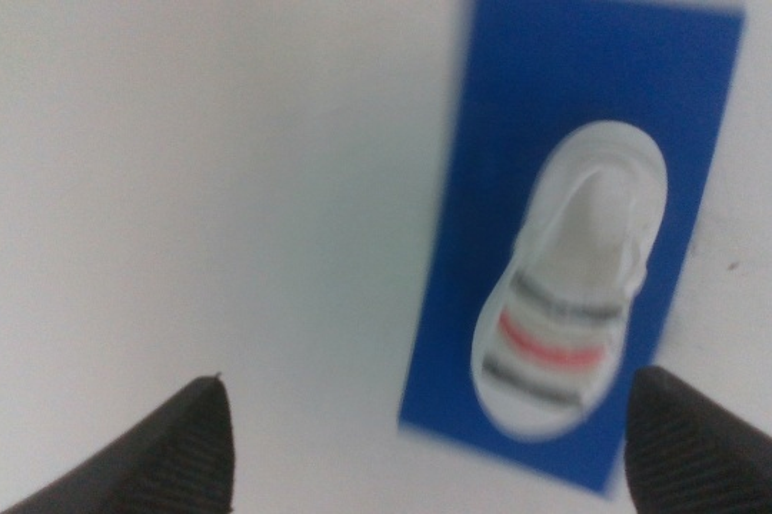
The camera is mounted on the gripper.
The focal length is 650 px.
Query: gripper axis vs the shoe at (x=536, y=357): inside 50 mm?
[A] No
[B] Yes
Result: [A]
Query: I want to know how far the shoe at (x=536, y=357) is from the camera.
[A] 361 mm
[B] 181 mm
[C] 255 mm
Result: [C]
